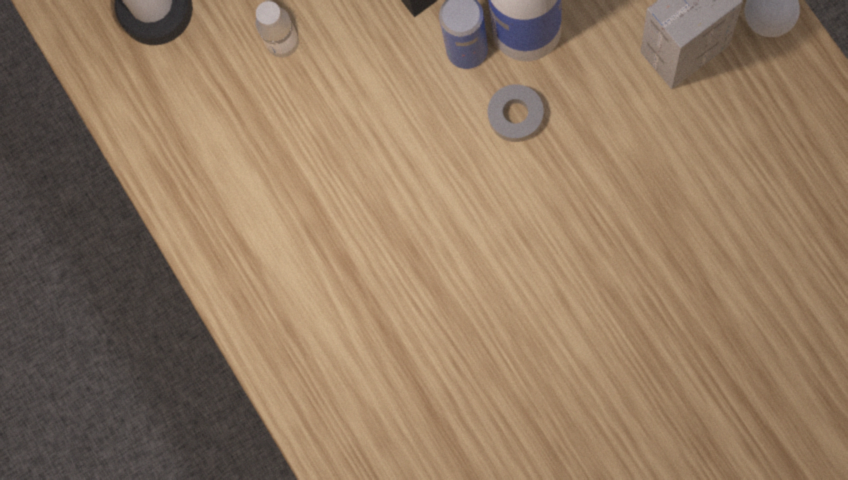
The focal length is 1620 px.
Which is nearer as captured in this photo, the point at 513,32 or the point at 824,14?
the point at 513,32

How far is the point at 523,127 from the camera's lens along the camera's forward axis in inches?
79.37

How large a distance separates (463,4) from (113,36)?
1.584 ft

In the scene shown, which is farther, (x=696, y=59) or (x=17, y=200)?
(x=17, y=200)

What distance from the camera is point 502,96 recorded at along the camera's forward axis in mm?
2027

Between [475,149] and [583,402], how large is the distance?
344 mm

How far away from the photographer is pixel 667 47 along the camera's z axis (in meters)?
1.921

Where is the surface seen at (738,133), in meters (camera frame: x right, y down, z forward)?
(0.391, -0.132, 2.012)

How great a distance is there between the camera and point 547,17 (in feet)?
6.304

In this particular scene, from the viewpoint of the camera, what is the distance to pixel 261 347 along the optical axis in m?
2.004

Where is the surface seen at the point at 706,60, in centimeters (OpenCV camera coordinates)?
(35.2, -22.4, 202.0)

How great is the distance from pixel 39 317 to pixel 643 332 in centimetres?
119.4

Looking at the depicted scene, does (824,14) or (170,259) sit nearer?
(170,259)

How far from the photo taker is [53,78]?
282.4 centimetres

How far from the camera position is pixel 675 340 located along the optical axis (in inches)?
77.33

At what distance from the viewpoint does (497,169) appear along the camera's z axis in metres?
2.027

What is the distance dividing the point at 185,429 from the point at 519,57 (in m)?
0.980
